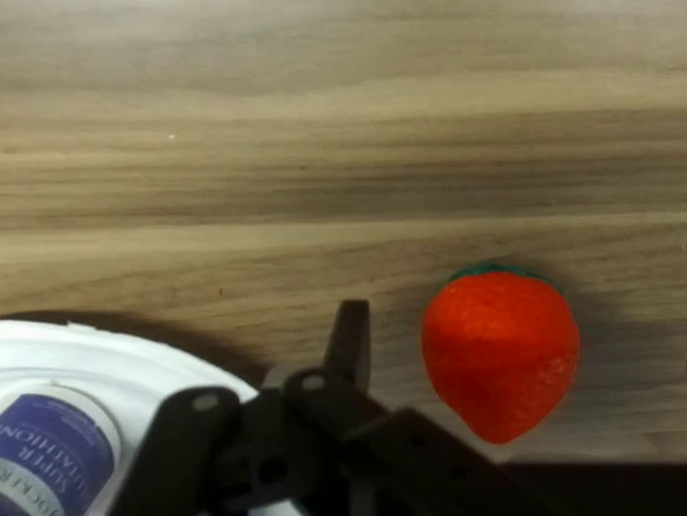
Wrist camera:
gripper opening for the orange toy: 4cm
